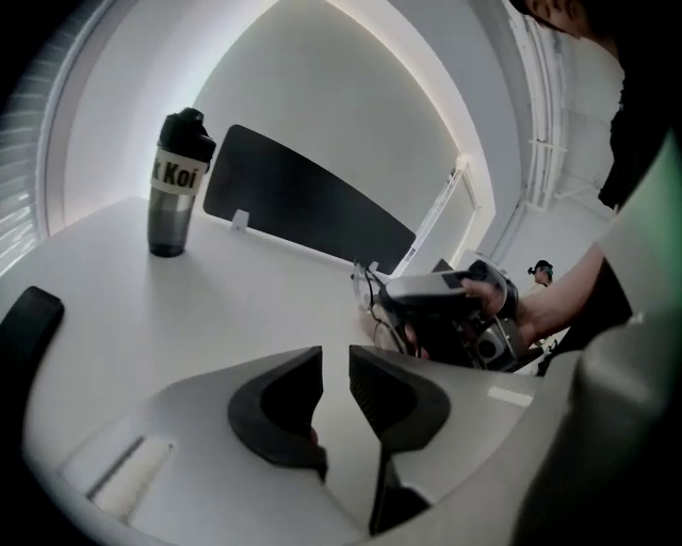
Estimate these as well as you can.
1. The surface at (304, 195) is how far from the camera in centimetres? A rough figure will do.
Estimated at 42 cm.
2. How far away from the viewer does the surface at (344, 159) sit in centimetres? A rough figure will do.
The surface at (344, 159) sits about 55 cm away.
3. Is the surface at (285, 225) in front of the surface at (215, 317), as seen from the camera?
No
